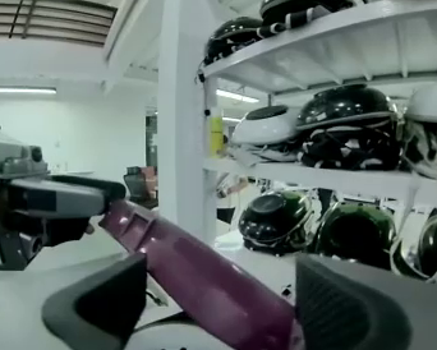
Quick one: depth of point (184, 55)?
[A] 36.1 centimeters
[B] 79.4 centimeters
B
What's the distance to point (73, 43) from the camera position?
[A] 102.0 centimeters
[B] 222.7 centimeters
B
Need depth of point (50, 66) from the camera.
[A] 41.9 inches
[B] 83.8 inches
B
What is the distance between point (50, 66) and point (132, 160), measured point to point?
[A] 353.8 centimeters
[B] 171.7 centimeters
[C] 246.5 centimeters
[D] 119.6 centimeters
C
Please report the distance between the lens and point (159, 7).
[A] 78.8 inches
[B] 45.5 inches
B
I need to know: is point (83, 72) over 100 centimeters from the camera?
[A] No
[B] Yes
B
